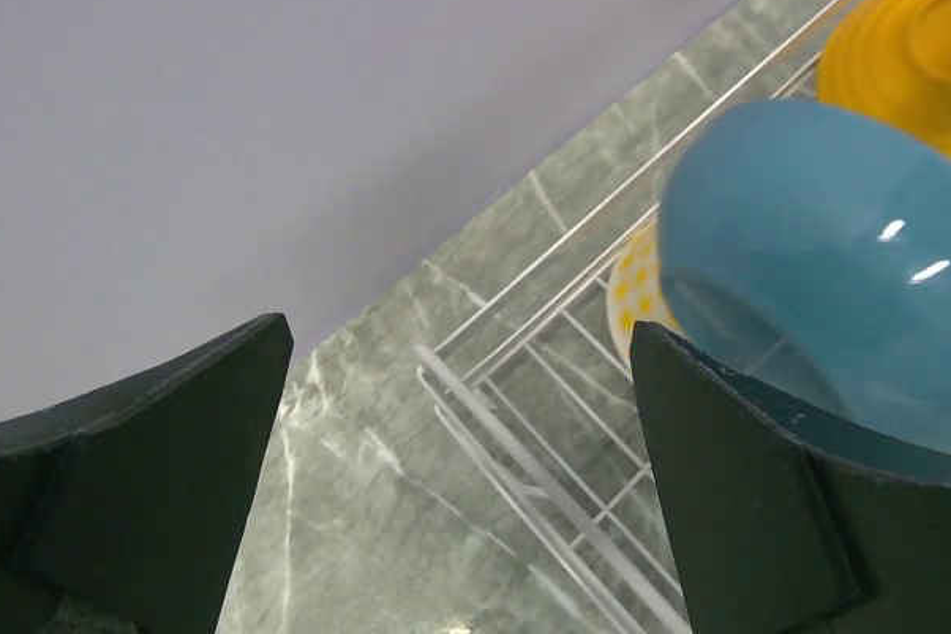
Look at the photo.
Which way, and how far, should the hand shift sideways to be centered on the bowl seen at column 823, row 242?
8.3 centimeters to the right, approximately.
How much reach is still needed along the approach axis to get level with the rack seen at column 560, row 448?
Approx. 5.1 centimeters.
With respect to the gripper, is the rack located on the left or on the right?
My answer: right.
